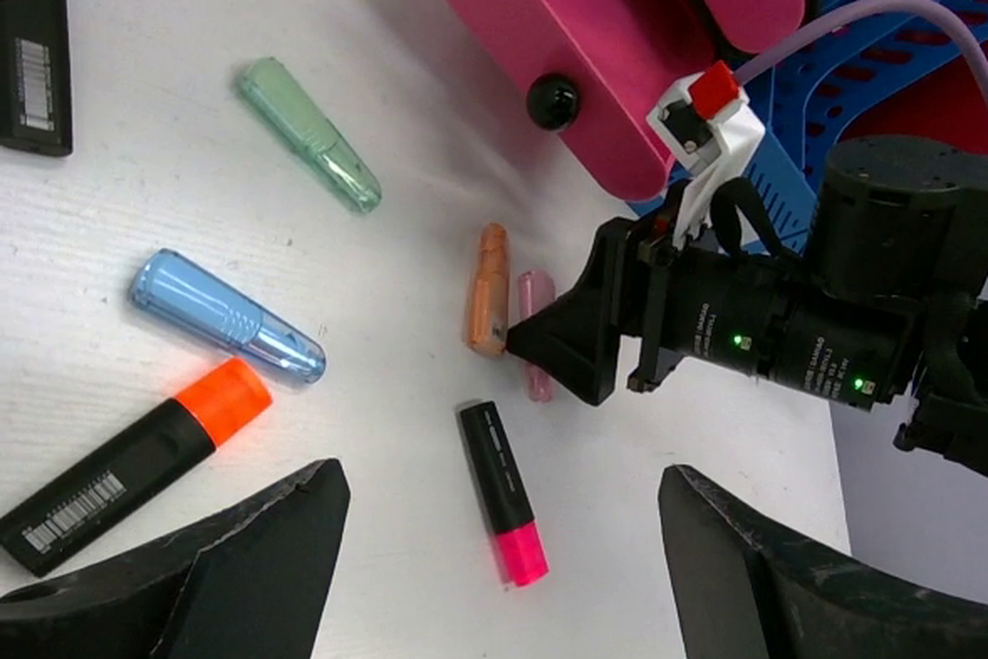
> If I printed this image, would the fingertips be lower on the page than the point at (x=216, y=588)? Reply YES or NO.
NO
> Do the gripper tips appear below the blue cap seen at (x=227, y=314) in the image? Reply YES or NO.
YES
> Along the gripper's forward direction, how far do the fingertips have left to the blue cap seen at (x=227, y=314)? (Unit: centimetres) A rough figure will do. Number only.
12
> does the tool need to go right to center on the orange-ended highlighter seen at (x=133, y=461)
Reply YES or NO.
NO
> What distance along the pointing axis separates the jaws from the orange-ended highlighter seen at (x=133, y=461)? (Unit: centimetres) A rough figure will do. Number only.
5
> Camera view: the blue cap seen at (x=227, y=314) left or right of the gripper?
left
